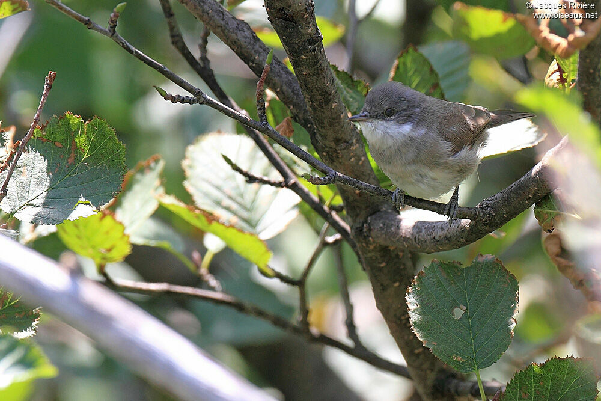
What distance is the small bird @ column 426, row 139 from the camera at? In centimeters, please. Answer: 59 centimeters.
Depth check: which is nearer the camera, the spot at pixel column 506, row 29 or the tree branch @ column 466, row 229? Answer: The tree branch @ column 466, row 229, I think.
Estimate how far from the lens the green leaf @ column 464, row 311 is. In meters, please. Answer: Estimated at 0.44 meters.
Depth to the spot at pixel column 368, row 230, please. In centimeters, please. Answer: The spot at pixel column 368, row 230 sits about 47 centimeters away.
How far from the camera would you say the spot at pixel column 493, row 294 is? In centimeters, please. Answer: 44 centimeters.
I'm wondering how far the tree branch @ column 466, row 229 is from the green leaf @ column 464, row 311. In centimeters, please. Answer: Around 5 centimeters.
